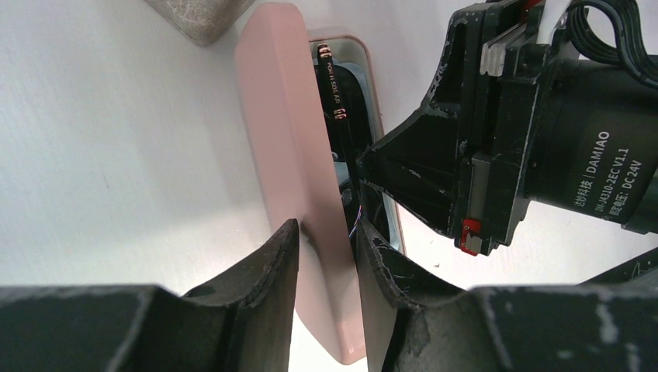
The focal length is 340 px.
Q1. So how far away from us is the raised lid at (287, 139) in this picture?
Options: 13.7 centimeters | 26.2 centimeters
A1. 13.7 centimeters

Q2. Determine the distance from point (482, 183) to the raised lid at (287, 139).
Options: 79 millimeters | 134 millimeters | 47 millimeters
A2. 79 millimeters

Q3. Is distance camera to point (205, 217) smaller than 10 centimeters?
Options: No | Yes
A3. No

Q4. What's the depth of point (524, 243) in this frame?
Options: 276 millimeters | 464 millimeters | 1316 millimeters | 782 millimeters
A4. 276 millimeters

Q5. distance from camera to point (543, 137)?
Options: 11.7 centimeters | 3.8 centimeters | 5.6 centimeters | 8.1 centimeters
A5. 11.7 centimeters

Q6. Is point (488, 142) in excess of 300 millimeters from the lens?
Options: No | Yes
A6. No

